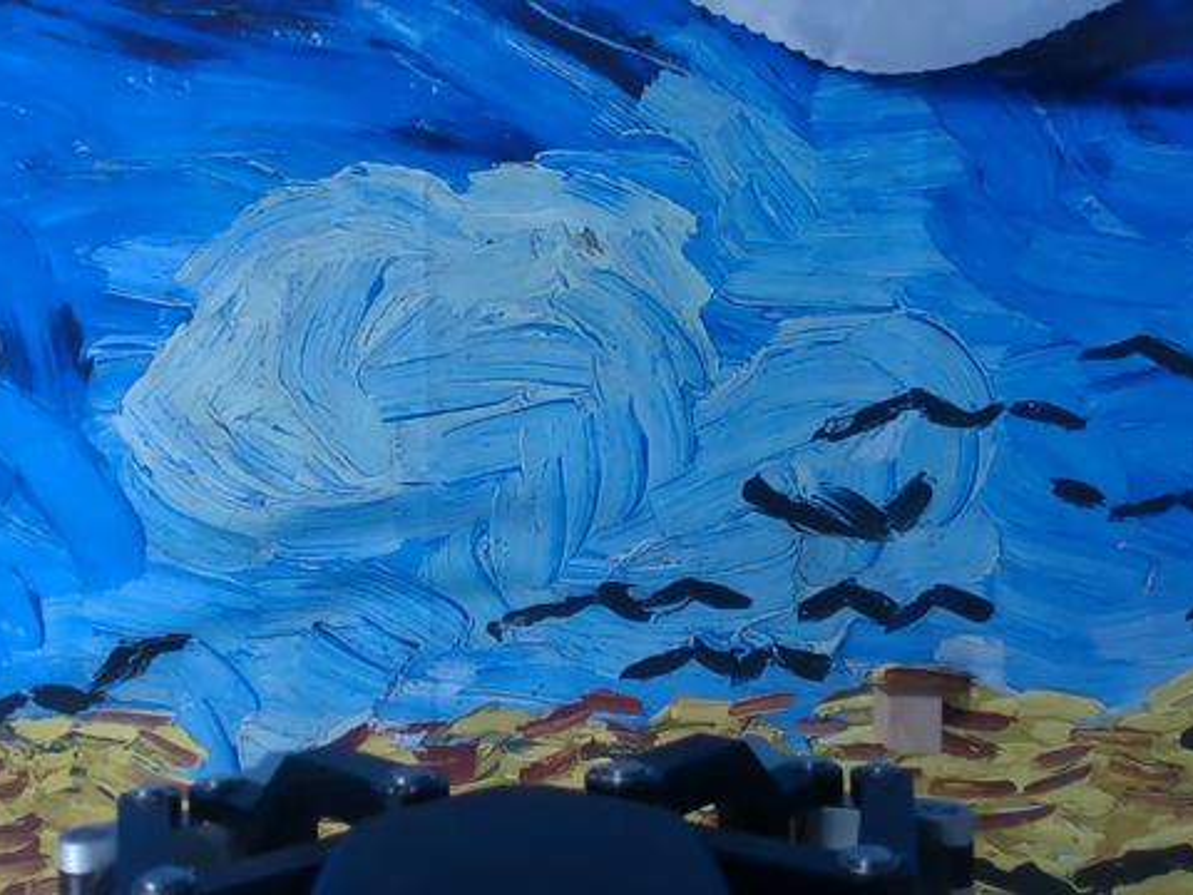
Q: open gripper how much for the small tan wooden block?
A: The small tan wooden block is approximately 0.024 m in width.
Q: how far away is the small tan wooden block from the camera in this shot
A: From the lens, the small tan wooden block is about 0.414 m away.
